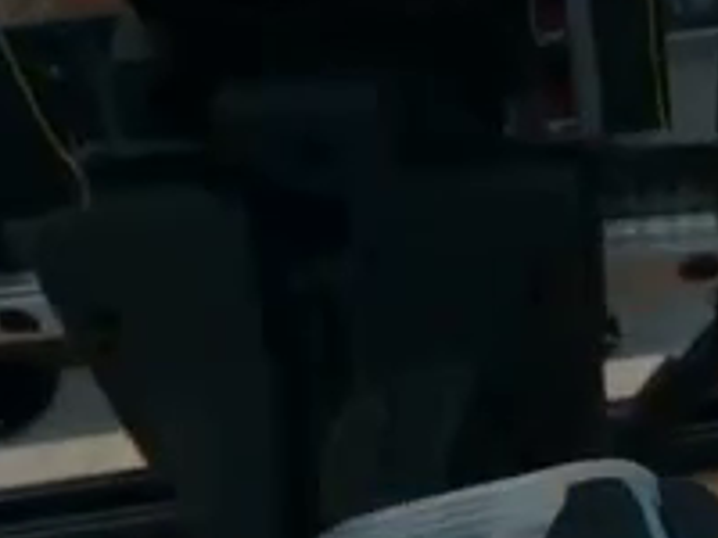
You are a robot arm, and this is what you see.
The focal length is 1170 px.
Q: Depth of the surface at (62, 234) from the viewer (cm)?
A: Approximately 15.2 cm.
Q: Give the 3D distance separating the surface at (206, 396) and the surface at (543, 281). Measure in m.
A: approx 0.043 m
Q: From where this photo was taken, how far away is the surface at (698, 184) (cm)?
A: 15.9 cm from the camera.
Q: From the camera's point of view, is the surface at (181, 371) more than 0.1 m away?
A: Yes
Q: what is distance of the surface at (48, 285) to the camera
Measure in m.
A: That's 0.151 m.
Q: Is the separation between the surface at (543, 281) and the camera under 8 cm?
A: No
